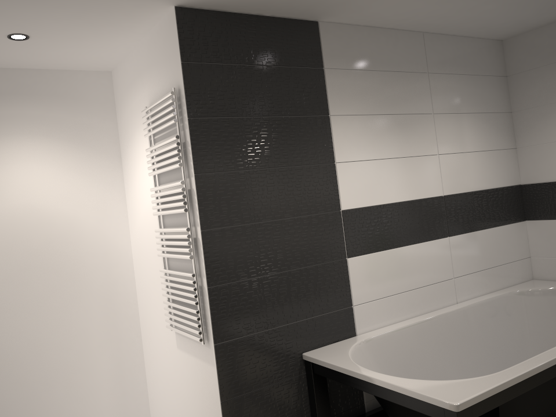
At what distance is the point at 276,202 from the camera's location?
9.07 ft

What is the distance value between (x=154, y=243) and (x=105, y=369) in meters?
0.97

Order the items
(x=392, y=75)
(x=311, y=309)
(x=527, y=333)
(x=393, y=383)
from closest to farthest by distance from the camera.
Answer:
(x=393, y=383) < (x=311, y=309) < (x=392, y=75) < (x=527, y=333)

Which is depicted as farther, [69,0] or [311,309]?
[311,309]

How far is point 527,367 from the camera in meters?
2.23

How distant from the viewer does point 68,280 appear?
3.30m

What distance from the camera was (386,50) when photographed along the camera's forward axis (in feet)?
10.7

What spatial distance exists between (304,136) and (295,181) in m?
0.27

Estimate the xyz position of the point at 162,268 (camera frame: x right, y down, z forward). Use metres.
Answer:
(-0.68, 0.36, 3.04)

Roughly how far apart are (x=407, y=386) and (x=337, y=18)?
2.03 m

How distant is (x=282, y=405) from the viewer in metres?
2.73

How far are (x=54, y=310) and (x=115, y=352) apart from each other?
1.61 ft

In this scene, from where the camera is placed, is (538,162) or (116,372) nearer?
(116,372)

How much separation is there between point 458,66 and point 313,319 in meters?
2.10

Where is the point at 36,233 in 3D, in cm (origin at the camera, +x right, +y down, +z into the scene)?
(-151, 16, 321)

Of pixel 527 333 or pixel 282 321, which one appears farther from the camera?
pixel 527 333

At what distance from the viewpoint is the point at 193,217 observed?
2.58m

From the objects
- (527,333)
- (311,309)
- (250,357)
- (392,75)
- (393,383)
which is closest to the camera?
(393,383)

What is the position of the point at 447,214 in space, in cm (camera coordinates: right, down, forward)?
(115, 4, 350)

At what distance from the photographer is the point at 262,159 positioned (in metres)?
2.73

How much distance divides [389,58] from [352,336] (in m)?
1.75

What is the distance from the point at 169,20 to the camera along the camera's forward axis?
2574 mm

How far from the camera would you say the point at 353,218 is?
10.0ft
